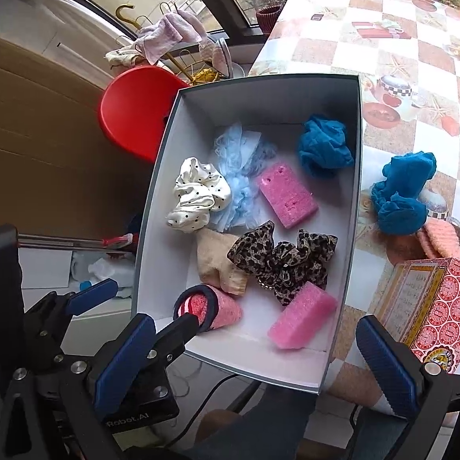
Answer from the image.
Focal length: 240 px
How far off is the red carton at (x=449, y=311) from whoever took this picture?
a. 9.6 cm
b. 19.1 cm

a.

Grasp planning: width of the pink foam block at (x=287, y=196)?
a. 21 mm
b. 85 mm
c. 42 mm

c.

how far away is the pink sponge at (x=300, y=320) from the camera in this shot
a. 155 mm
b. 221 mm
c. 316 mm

b.

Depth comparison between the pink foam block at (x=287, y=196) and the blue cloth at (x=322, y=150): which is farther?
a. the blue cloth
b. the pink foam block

b.

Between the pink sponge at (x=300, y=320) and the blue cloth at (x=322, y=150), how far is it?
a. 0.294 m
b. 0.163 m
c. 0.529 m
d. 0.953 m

b.

